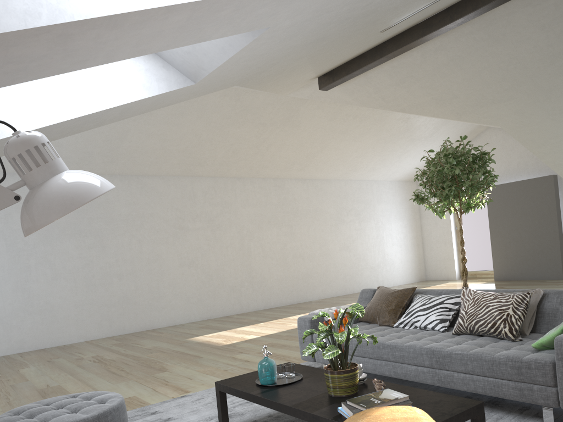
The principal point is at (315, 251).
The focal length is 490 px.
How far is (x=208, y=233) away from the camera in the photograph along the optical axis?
952 cm

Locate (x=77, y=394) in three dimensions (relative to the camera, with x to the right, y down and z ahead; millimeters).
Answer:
(-1535, 927, 3155)

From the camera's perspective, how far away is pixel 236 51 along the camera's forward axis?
324 centimetres

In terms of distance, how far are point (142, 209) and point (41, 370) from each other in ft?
11.9

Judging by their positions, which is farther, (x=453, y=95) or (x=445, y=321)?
(x=453, y=95)

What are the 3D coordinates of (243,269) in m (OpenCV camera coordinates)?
(-1.46, 0.37, 9.97)

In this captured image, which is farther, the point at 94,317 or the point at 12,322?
the point at 94,317

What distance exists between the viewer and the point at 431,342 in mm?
3395

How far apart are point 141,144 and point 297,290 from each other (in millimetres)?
4577

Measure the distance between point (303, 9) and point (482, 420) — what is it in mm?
2426

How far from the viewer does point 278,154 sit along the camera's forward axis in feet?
31.7

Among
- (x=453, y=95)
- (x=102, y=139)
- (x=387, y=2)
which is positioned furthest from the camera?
(x=102, y=139)

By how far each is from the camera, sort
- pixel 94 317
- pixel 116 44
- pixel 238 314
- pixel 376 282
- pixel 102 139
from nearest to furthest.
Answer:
pixel 116 44 → pixel 102 139 → pixel 94 317 → pixel 238 314 → pixel 376 282

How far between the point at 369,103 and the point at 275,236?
3858 millimetres

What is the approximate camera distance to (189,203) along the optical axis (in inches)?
367

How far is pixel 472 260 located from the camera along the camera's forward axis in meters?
12.6

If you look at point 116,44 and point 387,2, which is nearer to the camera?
point 116,44

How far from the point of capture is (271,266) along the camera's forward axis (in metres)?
10.4

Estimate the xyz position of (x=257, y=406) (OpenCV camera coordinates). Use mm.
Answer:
(-430, 1155, 3637)

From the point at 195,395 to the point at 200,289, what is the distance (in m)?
5.41

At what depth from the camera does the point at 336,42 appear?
4.55 meters

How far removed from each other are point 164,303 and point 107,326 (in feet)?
3.44

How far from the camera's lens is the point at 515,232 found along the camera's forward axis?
1108 centimetres
